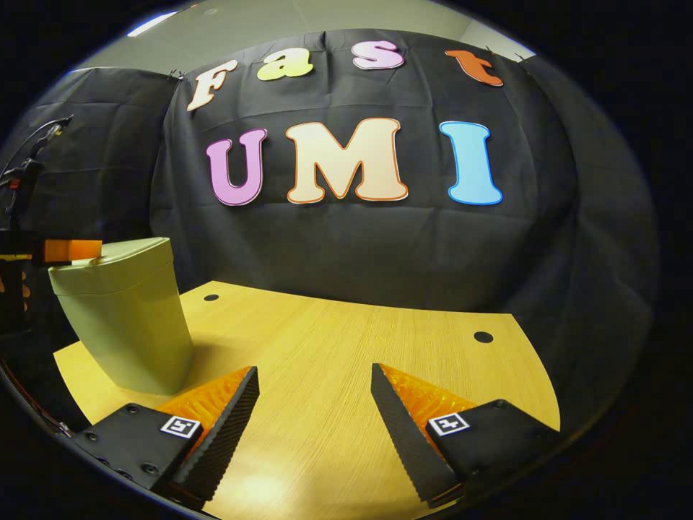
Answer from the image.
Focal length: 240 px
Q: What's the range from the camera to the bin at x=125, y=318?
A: Looks like 19.3 centimetres.
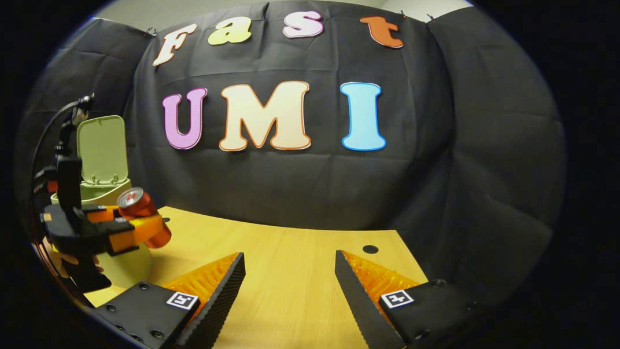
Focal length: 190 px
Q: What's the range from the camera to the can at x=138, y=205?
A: Looks like 20.5 centimetres.
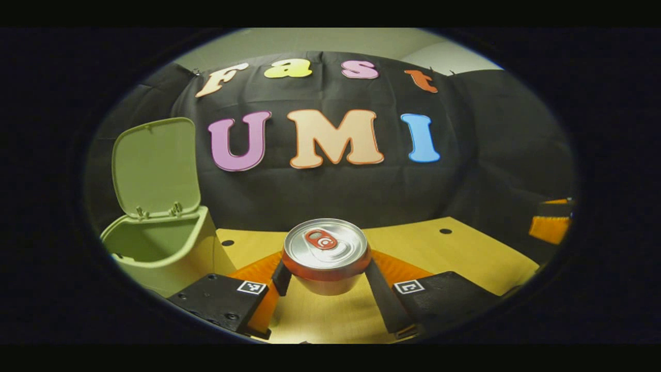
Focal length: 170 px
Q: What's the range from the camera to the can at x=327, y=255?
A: Looks like 10.7 centimetres.
